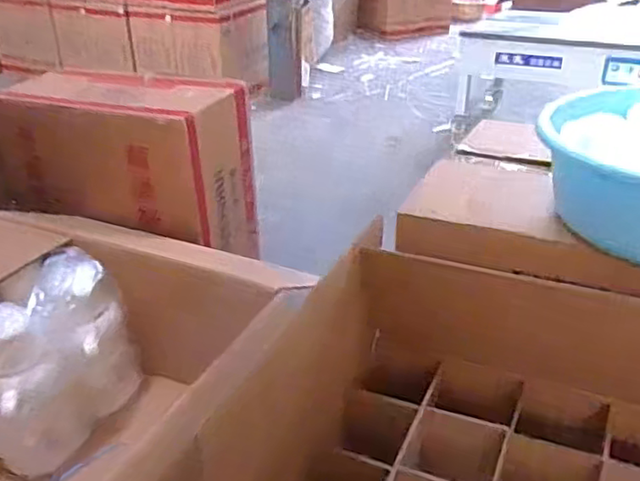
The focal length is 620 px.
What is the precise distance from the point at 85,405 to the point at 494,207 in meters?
0.71

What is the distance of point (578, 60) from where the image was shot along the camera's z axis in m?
2.53

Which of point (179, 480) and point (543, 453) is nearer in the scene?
point (179, 480)

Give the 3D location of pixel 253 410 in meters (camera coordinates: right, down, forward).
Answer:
(-0.072, 0.185, 0.668)

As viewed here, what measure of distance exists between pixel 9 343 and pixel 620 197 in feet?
2.68

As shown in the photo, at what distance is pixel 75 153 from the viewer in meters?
1.28

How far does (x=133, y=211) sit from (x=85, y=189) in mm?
133

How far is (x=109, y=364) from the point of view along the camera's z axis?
97.1cm

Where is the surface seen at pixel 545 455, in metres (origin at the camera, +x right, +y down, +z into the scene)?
(0.284, 0.272, 0.788)

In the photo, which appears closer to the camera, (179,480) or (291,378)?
(179,480)

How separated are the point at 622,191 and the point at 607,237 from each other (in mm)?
63

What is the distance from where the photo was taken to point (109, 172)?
1253 mm

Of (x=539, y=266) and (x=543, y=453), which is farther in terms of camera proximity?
(x=539, y=266)

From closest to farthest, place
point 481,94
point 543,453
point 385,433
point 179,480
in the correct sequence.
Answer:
point 179,480 → point 543,453 → point 385,433 → point 481,94

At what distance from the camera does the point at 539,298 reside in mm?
907

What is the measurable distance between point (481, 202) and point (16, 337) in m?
0.70

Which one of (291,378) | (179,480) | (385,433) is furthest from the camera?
(385,433)

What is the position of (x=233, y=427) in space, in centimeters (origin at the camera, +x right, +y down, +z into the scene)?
(-9.2, 19.8, 64.7)

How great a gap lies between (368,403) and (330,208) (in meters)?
1.74

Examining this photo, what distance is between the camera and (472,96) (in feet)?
8.97

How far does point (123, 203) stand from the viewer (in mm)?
1267

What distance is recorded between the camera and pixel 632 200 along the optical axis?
0.75m

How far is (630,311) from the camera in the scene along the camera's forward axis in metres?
0.86
